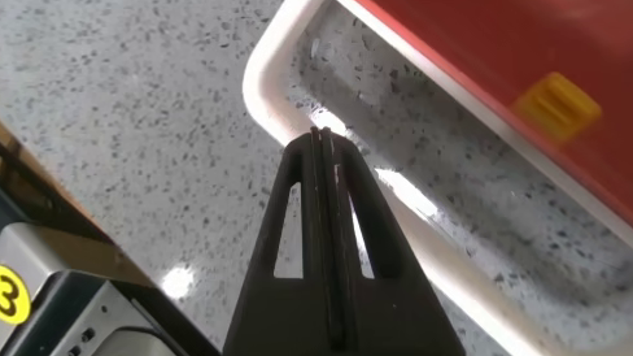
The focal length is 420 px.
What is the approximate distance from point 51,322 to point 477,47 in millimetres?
357

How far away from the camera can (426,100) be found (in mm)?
154

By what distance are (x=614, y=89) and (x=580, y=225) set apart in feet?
0.157

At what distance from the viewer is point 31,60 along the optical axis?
0.696 ft

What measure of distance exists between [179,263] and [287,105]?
0.387 ft

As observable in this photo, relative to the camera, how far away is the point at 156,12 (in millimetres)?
179

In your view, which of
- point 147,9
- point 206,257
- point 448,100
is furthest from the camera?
point 206,257

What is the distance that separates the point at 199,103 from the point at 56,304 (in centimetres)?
23.4

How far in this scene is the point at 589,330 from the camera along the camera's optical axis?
0.525 feet

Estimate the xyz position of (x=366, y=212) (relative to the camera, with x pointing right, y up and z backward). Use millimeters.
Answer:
(12, -8, -100)

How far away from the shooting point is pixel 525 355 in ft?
0.478

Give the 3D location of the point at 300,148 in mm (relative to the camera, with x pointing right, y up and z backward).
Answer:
(-5, 8, -114)

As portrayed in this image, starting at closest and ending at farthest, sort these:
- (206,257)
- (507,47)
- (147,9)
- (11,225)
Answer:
(507,47) → (147,9) → (206,257) → (11,225)

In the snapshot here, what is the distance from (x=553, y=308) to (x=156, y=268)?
18.5cm

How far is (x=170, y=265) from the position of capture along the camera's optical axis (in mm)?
221

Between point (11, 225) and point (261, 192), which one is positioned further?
point (11, 225)

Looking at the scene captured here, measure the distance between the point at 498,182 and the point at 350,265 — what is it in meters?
0.096

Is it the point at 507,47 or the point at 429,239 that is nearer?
the point at 507,47

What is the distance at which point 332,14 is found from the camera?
0.511 feet

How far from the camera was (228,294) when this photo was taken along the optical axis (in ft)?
0.699

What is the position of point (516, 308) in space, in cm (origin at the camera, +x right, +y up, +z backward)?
(7.3, -4.7, -16.0)

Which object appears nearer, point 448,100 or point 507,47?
point 507,47

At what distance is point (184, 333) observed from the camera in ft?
1.035
